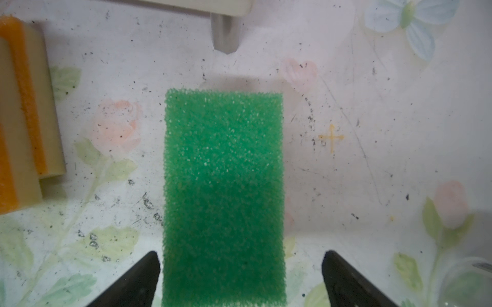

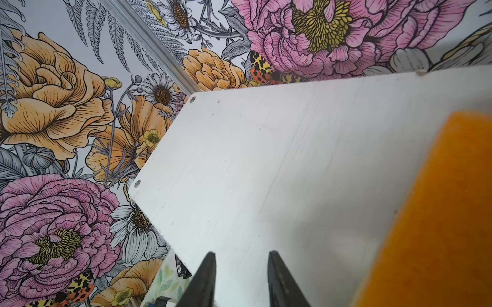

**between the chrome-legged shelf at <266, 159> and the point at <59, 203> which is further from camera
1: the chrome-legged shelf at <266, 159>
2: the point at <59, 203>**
2

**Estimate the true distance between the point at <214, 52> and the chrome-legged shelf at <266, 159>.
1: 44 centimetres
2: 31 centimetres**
1

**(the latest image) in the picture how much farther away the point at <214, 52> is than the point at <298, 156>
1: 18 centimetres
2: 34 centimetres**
2

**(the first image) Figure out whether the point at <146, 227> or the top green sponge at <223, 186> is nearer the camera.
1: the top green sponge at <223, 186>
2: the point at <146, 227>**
1

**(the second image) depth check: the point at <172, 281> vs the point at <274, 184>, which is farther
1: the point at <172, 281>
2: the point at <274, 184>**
1

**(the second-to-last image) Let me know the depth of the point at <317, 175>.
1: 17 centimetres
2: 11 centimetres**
1

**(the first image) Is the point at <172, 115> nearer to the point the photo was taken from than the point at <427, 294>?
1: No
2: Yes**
2

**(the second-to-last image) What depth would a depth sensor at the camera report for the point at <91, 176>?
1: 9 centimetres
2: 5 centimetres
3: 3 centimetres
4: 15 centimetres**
4

